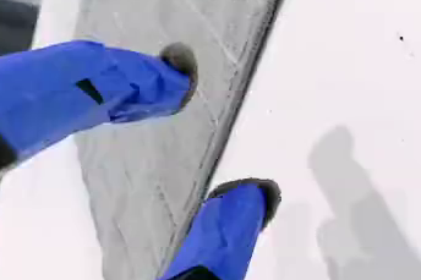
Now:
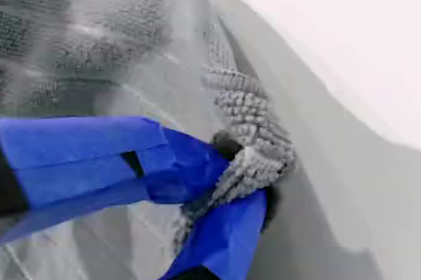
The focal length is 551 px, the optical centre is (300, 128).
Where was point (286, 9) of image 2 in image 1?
out of view
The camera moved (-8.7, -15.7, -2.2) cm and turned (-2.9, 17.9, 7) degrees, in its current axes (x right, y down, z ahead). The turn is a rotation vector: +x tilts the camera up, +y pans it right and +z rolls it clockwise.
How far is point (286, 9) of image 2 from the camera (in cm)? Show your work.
In image 1: out of view, so can't triangulate
Depth ~ 20.2 cm
